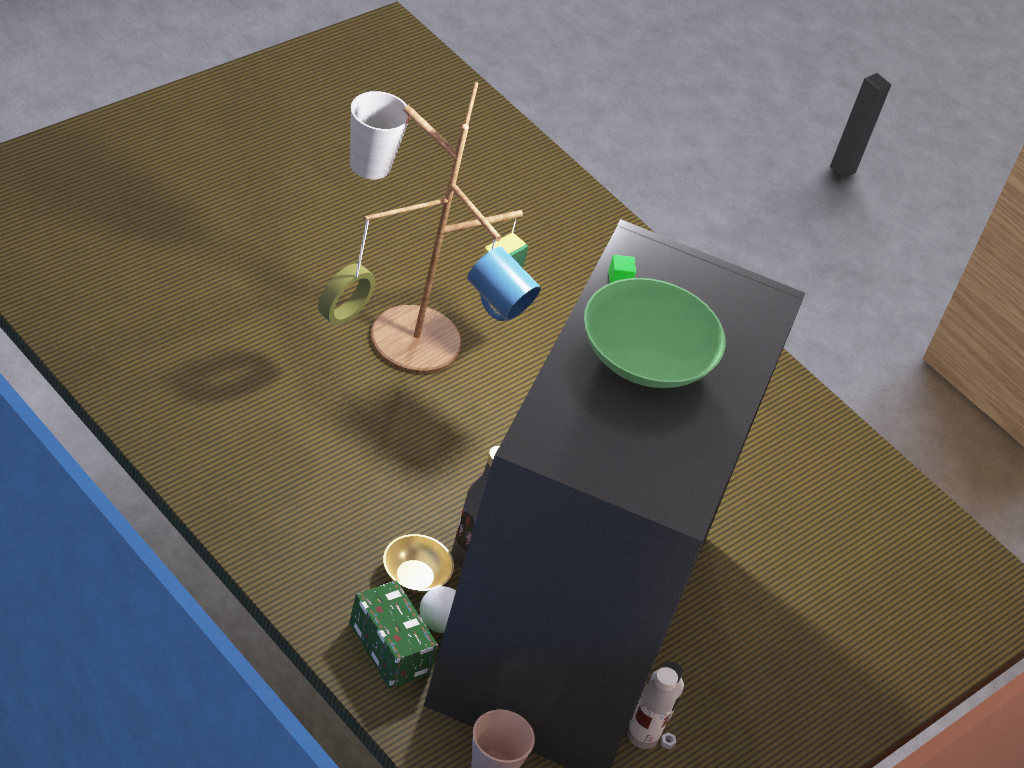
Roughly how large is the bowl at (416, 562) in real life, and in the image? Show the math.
Physical span ≈ 9.5 cm
Edges: (388, 574), (447, 551)
Span in pixels = √((447 − 388)² + (574 − 551)²) = 63 px
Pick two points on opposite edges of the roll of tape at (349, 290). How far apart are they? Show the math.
Physical span ≈ 9.7 cm
Edges: (324, 316), (369, 271)
Span in pixels = √((369 − 324)² + (316 − 271)²) = 64 px
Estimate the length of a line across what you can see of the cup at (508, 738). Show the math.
Physical span ≈ 8.6 cm
Edges: (473, 738), (534, 738)
Span in pixels = 534 − 473 = 61 px
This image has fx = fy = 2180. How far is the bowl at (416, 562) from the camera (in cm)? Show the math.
Depth = focal length × physical span ÷ span in pixels = 2180 × 9.5 ÷ 63 = 328.7 cm
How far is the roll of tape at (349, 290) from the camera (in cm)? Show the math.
Depth = focal length × physical span ÷ span in pixels = 2180 × 9.7 ÷ 64 = 330.4 cm
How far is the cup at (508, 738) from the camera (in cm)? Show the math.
Depth = focal length × physical span ÷ span in pixels = 2180 × 8.6 ÷ 61 = 307.3 cm
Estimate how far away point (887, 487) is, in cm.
351.8
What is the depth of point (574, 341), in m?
2.835
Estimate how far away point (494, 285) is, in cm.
320.7
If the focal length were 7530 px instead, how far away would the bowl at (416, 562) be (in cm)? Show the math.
Depth = focal length × physical span ÷ span in pixels = 7530 × 9.5 ÷ 63 = 1135.5 cm
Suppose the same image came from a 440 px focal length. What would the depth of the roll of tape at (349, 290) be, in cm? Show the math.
Depth = focal length × physical span ÷ span in pixels = 440 × 9.7 ÷ 64 = 66.7 cm
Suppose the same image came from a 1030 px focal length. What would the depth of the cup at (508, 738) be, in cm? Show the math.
Depth = focal length × physical span ÷ span in pixels = 1030 × 8.6 ÷ 61 = 145.2 cm
